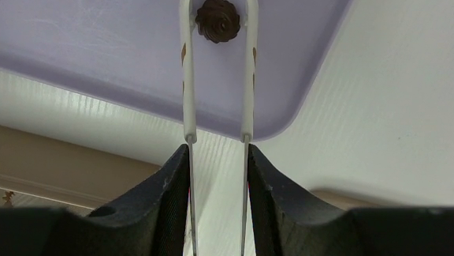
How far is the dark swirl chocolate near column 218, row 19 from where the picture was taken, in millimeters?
about 198 millimeters
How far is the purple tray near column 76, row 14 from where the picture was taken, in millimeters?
about 204 millimeters
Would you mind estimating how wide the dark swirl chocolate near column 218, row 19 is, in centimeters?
about 3.0 centimeters
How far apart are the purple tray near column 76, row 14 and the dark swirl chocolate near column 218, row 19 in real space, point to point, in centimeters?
about 9.5 centimeters
